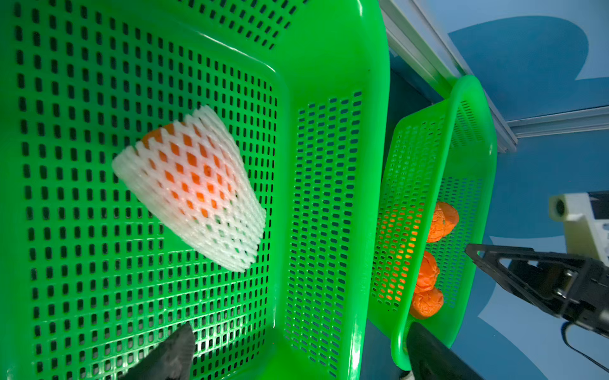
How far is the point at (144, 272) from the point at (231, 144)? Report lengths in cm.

around 11.4 cm

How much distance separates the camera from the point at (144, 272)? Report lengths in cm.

around 16.3 cm

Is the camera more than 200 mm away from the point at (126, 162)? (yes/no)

no

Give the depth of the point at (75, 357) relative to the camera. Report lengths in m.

around 0.145 m

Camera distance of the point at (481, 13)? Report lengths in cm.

around 23.9 cm

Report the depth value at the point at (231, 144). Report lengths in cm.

around 15.1 cm

